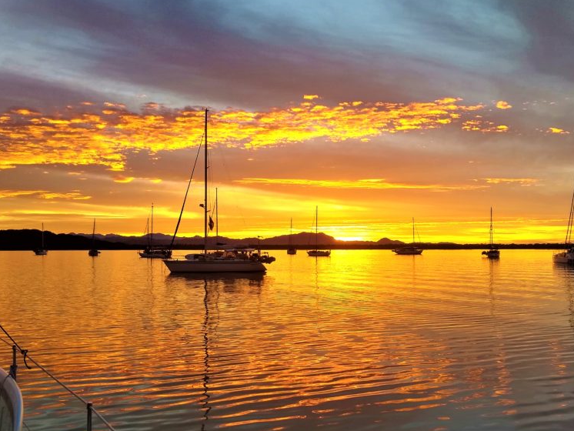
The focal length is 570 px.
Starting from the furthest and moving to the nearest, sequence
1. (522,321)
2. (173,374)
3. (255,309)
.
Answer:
(255,309) → (522,321) → (173,374)

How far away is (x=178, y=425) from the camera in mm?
10161

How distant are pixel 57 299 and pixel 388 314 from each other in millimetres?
21263

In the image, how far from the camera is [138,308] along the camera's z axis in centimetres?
3125

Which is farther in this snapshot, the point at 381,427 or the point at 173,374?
the point at 173,374

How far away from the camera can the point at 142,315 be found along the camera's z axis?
90.7ft

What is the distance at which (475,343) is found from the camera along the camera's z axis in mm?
18866

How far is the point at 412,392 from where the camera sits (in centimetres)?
1245

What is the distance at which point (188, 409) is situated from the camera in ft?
36.5

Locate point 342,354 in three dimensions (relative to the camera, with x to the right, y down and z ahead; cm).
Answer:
(173, 430, 1729)

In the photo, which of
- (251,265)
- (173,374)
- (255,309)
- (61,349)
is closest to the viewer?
(173,374)

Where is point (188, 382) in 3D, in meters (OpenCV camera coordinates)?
(-2.36, 4.03, 13.54)

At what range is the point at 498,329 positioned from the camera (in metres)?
22.0

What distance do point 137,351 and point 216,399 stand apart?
6.79 m

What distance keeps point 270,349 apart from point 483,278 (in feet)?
146

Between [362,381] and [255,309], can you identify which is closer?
[362,381]

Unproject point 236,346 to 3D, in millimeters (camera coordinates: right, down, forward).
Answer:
(-1682, 4394, 18818)

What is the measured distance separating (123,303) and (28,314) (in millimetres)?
6690

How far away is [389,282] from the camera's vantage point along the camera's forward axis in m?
53.4

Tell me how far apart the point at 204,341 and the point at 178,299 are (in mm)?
16375

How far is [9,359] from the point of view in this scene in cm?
1625

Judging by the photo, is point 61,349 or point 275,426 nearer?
point 275,426

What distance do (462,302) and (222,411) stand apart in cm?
2509
